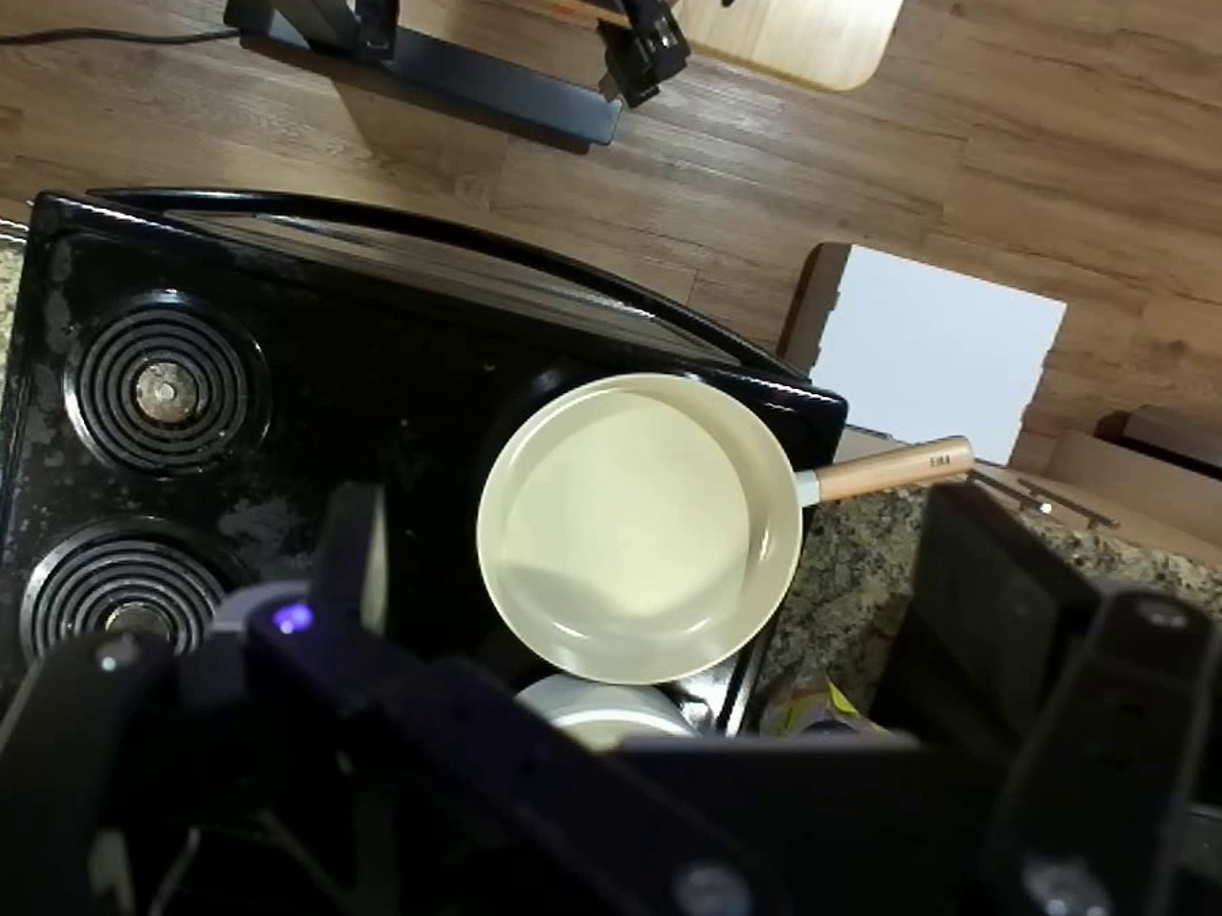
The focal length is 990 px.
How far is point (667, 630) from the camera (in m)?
0.840
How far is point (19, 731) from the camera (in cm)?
9.6
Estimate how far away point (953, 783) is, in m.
0.092
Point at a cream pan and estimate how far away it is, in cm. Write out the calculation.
Pixel: (629, 525)
Edges: (615, 377), (783, 593)
Apparent size = √((783 − 615)² + (593 − 377)²) = 274 px
Physical size ≈ 22.9 cm
Depth = focal length × physical size / apparent size = 990 × 22.9 / 274 = 82.7 cm
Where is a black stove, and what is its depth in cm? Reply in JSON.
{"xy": [398, 348], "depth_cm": 79.1}
